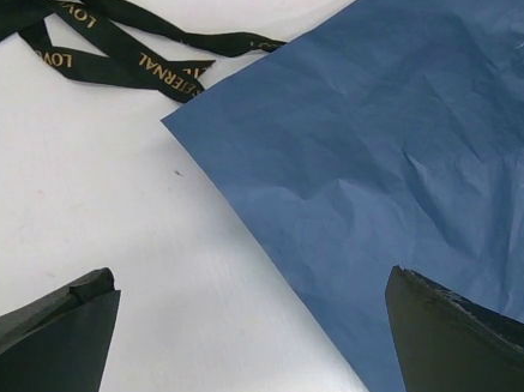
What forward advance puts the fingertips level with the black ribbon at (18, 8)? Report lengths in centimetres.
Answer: 30.4 cm
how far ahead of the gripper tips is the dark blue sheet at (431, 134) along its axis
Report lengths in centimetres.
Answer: 19.0 cm
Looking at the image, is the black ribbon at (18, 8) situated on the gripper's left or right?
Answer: left
